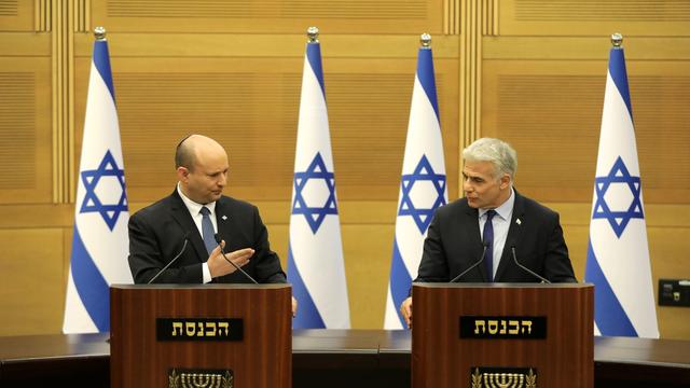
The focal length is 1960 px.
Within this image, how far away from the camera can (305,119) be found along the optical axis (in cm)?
1121

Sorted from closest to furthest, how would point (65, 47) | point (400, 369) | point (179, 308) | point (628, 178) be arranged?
point (179, 308) < point (400, 369) < point (628, 178) < point (65, 47)

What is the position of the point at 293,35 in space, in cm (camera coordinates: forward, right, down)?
(1295, -34, -105)

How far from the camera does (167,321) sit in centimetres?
532

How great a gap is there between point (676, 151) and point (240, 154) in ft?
9.40

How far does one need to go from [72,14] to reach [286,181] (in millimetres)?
1775

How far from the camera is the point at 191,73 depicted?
42.3 feet

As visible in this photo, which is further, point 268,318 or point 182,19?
point 182,19

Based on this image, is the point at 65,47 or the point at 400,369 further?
the point at 65,47

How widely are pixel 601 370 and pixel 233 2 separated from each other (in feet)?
23.4

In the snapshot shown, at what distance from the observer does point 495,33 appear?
13.0 m

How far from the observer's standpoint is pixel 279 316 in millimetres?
5387

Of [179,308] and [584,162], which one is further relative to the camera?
[584,162]

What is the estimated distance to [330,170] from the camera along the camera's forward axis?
11.2m

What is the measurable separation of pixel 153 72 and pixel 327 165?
217 cm

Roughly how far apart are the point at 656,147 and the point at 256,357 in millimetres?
7917

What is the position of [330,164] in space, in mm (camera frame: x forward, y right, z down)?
(11234, -83, -170)

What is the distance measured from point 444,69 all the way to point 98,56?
112 inches

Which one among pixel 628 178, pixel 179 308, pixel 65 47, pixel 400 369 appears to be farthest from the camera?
pixel 65 47

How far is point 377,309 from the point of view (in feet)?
42.8

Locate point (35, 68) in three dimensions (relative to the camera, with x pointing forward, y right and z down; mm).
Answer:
(12773, -2018, -818)

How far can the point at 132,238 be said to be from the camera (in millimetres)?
7137

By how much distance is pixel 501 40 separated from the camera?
42.7ft
